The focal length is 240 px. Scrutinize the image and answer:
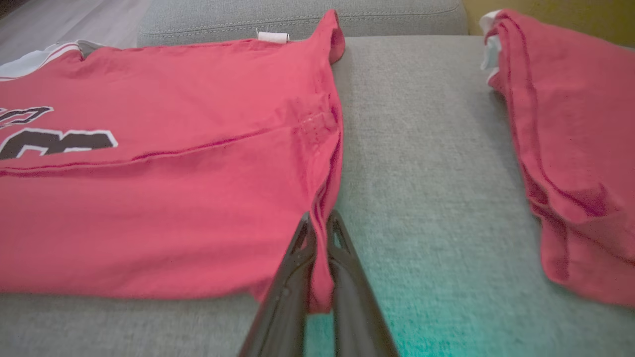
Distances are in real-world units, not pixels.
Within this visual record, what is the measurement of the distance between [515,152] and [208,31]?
16.30 inches

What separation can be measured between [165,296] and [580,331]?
162 millimetres

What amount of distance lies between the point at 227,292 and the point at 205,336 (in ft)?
0.06

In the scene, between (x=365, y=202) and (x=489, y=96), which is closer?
(x=365, y=202)

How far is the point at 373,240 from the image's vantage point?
10.8 centimetres

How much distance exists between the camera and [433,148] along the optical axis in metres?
0.14

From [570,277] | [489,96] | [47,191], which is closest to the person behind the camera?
[570,277]

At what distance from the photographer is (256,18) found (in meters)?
0.35

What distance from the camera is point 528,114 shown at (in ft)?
0.37

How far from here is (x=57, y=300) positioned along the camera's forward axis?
0.329 feet

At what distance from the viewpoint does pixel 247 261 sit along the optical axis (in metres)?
0.10

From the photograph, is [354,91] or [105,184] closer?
[105,184]

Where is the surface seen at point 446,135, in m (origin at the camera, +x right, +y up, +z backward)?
(0.075, 0.037, -0.141)

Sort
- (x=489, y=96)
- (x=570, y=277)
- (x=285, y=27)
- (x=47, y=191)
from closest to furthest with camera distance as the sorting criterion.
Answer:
(x=570, y=277)
(x=47, y=191)
(x=489, y=96)
(x=285, y=27)

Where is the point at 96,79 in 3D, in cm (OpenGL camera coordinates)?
(-18.3, 9.9, -19.5)

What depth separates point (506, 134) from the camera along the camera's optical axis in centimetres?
14.1

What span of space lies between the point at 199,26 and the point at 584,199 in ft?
1.51

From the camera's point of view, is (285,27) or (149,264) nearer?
(149,264)

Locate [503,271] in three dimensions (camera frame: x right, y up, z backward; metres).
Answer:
(0.077, -0.030, -0.100)

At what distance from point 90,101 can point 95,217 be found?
12.1cm

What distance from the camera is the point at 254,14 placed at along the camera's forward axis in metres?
0.35

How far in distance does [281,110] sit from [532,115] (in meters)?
0.12

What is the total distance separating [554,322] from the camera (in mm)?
89
